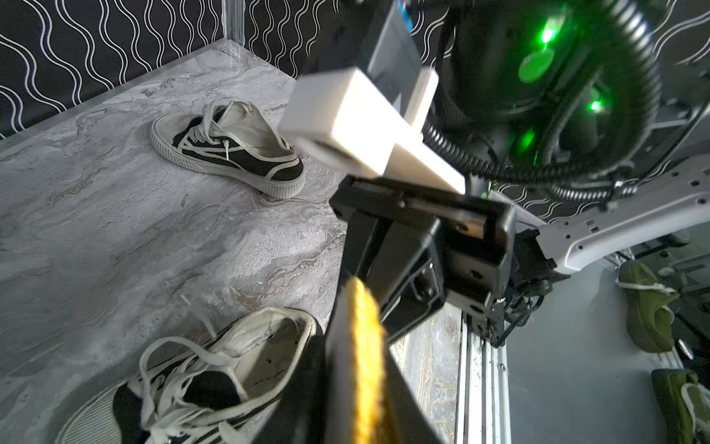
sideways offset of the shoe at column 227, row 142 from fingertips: 16.6 centimetres left
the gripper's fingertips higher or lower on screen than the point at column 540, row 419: higher
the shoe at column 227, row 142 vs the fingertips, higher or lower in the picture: higher
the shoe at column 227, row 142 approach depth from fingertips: 28.1 centimetres
